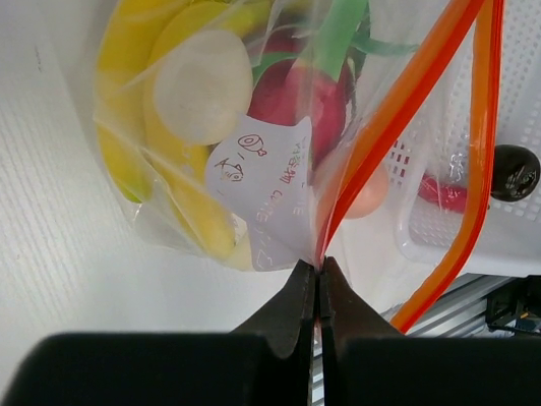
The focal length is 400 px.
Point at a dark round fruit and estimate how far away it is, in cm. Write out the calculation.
Position in the image: (518, 168)
Endpoints: (514, 200), (519, 147)
Apparent span = sqrt((519 - 514)^2 + (200 - 147)^2) = 53 px
True span: about 5.9 cm
Depth = focal length * true span / apparent span = 400 * 5.9 / 53 = 44.5 cm
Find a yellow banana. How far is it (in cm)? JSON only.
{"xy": [203, 215], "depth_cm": 25.0}
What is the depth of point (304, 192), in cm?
14.2
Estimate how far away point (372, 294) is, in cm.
45.3
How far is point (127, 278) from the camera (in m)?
0.310
